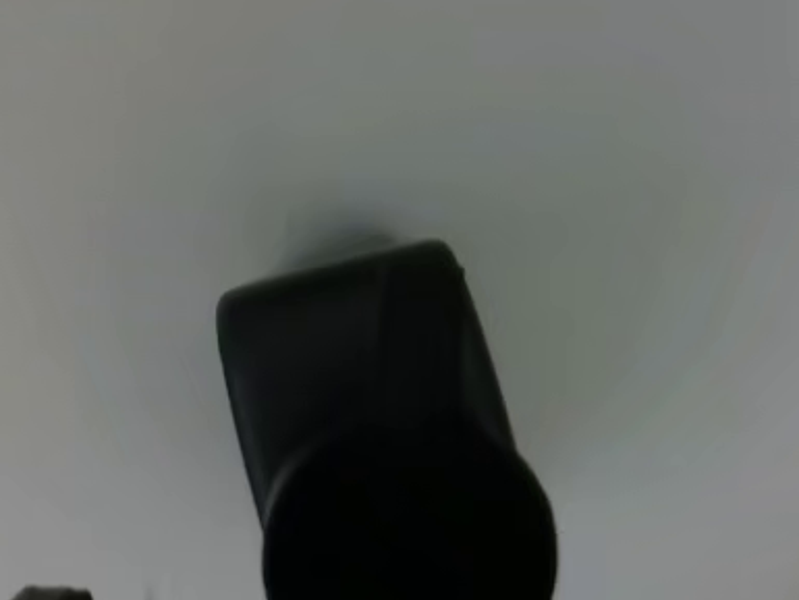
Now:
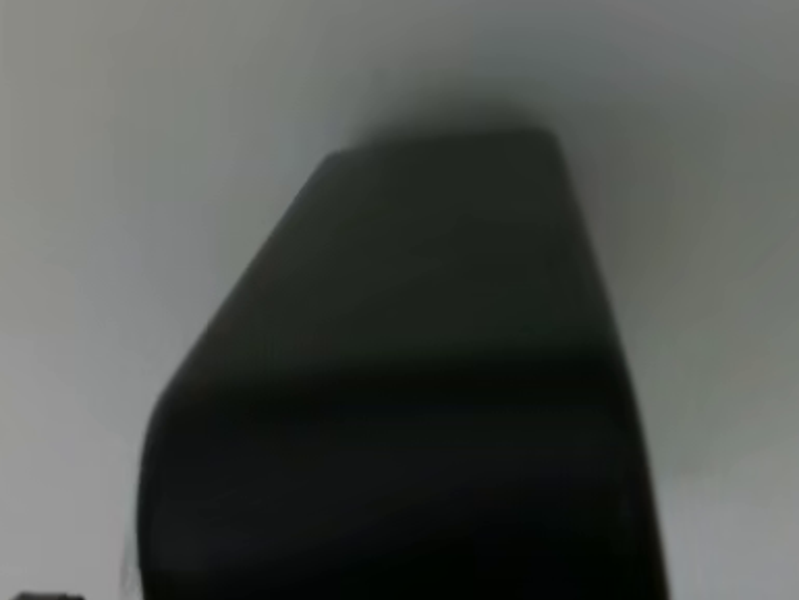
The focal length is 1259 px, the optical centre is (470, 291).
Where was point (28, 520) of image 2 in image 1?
[89, 567]
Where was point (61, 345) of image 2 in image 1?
[107, 431]
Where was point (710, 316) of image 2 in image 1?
[544, 349]
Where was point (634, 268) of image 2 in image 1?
[490, 324]
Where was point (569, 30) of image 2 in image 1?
[425, 177]
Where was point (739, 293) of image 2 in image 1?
[560, 331]
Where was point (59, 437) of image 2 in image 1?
[109, 499]
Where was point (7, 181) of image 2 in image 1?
[66, 321]
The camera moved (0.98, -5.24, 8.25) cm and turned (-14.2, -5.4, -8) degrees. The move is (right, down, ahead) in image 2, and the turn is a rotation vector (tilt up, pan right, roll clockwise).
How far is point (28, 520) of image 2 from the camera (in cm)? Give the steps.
In image 1: (89, 567)
Lens distortion: small
With the camera's turn undone = (89, 567) rotated by (14.2, 5.4, 8) degrees = (209, 204)
Shift in y = 204 − 520 = -316 px
Pixels from centre = 204 − 291 = -87 px
Depth = (focal length × move down − pixels from centre × move ahead) ÷ shift = (1259 × (-5.24) − (-87) × 8.25) ÷ (-316) = (-6597.16 − (-717.75)) ÷ (-316) = -5879.41 ÷ (-316) = 18.6 cm
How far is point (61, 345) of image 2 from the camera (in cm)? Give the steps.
In image 1: (107, 431)
Lens distortion: small
With the camera's turn undone = (107, 431) rotated by (14.2, 5.4, 8) degrees = (236, 75)
Shift in y = 75 − 345 = -270 px
Pixels from centre = 75 − 291 = -216 px
Depth = (focal length × move down − pixels from centre × move ahead) ÷ shift = (1259 × (-5.24) − (-216) × 8.25) ÷ (-270) = (-6597.16 − (-1782)) ÷ (-270) = -4815.16 ÷ (-270) = 17.8 cm
